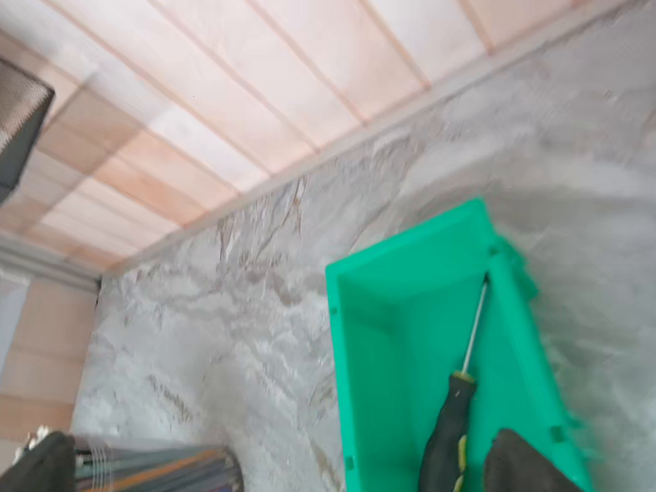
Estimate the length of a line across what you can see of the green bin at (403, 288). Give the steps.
Physical size ≈ 12.5 cm
Edge pixels: (341, 432), (552, 373)
Size in pixels = √((552 − 341)² + (432 − 373)²) = 219 px
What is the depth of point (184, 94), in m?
0.479
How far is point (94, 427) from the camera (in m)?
0.624
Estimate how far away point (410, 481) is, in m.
0.285
